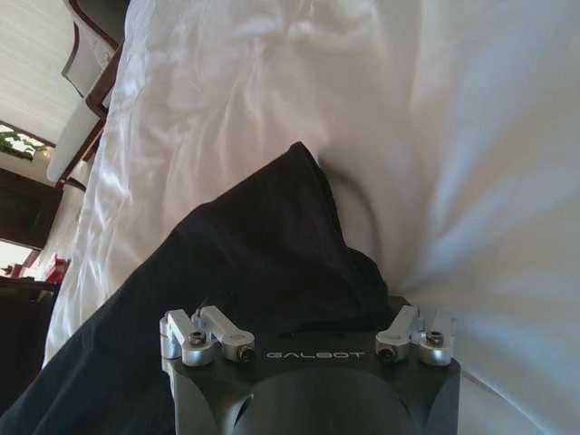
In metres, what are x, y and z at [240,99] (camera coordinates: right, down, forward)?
(-0.051, -0.135, 0.395)

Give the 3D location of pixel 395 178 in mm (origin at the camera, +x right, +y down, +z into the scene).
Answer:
(65, -25, 212)

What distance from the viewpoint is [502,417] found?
14.1 cm

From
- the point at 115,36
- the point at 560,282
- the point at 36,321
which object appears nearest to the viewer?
the point at 560,282

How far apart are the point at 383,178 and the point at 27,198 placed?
5.342m

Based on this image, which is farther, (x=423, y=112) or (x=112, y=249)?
(x=112, y=249)

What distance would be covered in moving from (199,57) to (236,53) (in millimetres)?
113

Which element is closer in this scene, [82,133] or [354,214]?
[354,214]

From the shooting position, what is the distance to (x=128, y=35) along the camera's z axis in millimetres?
1165

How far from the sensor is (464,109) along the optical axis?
19.5cm

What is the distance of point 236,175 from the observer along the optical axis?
344mm

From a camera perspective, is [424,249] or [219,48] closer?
[424,249]

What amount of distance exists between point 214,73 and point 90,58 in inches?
138.14

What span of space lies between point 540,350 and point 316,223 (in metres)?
0.119

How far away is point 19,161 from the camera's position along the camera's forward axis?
4.645 m

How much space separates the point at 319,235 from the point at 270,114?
17.5 cm

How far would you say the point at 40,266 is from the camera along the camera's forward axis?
405.5cm

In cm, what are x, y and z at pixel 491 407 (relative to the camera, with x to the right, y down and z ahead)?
(8.4, 7.6, 14.4)

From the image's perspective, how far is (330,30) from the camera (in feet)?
1.062

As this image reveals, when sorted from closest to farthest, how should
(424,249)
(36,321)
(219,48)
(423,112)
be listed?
(424,249) → (423,112) → (219,48) → (36,321)

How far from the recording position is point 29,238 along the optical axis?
4217 mm

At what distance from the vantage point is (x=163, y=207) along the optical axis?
0.428 m

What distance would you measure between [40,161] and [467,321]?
19.782 feet
